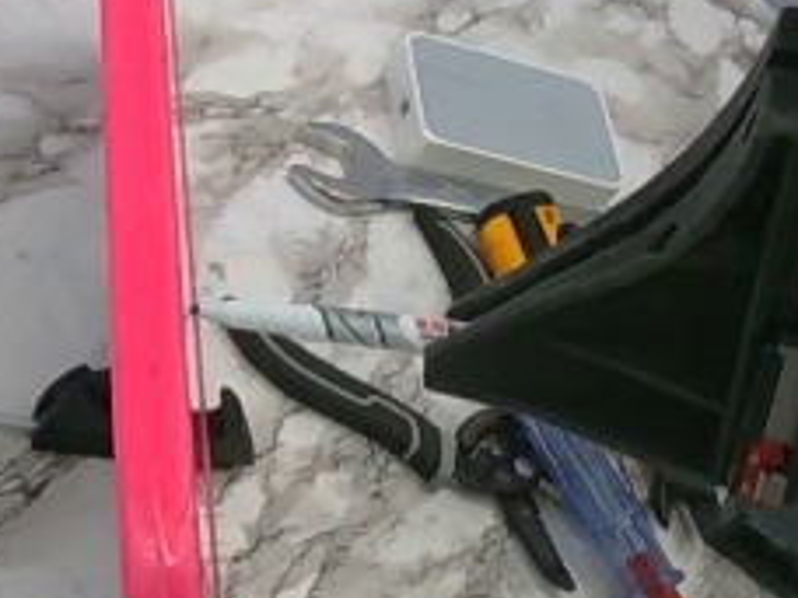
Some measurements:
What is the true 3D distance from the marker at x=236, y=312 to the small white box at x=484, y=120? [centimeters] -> 17.1
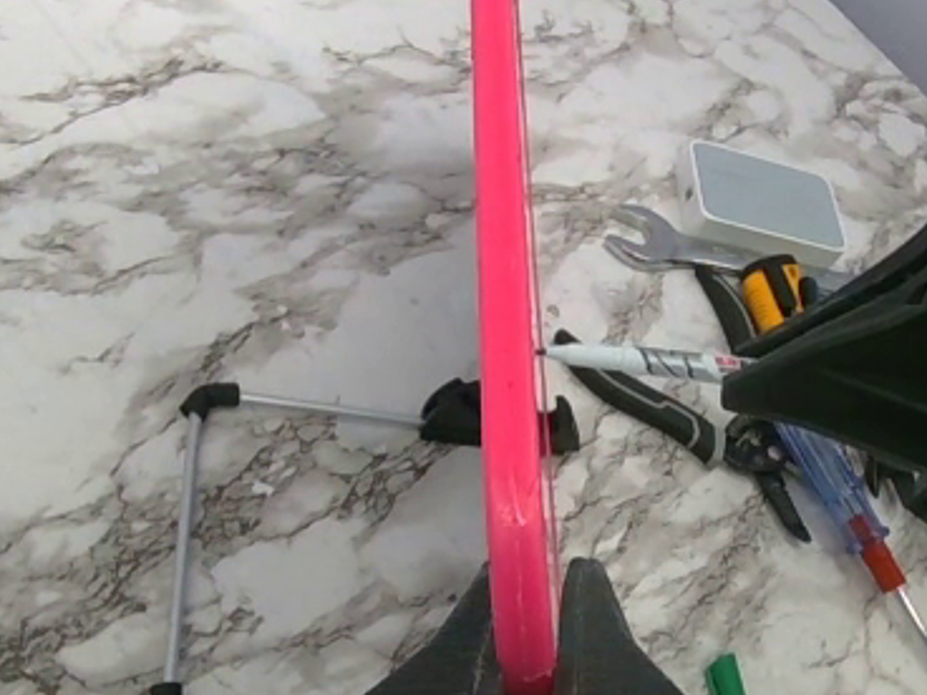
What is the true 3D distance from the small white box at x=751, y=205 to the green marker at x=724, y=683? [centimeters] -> 30.2
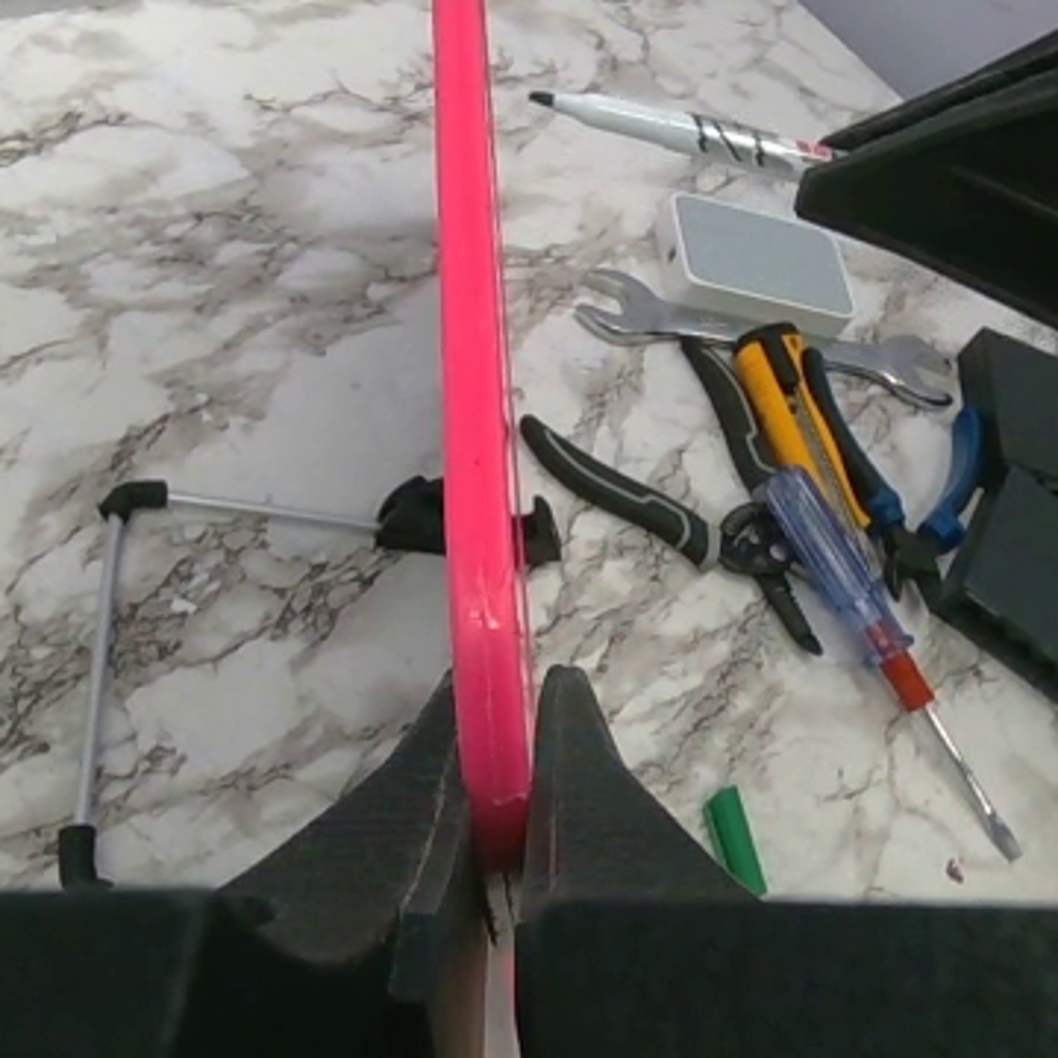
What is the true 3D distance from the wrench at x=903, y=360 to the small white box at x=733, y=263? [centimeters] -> 11.6
